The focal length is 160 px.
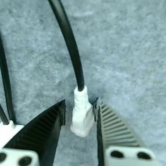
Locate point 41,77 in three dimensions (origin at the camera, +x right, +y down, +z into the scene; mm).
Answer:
(-35, -5, 129)

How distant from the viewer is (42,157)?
0.08 m

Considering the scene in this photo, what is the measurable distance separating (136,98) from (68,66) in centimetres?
6.3

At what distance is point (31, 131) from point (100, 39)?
7.8cm

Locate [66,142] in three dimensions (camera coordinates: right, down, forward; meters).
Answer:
(-0.017, 0.060, 0.159)

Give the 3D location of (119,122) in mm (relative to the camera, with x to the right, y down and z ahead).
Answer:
(23, 25, 101)

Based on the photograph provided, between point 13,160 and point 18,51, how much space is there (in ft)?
0.26

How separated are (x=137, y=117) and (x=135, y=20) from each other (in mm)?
82

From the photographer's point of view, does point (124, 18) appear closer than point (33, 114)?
Yes

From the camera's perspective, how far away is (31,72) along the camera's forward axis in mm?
127

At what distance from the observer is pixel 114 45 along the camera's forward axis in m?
0.12

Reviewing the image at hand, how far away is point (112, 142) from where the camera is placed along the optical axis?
0.278 feet

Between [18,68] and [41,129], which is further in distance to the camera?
[18,68]

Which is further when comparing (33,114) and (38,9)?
(33,114)

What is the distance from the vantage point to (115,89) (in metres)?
0.13

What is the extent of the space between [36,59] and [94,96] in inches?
2.23

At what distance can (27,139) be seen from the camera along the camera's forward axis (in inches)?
3.39

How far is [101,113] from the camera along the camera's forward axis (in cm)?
11.0

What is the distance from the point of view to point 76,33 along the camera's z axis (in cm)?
11.2

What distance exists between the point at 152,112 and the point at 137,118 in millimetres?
13

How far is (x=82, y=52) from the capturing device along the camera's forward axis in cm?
11.8
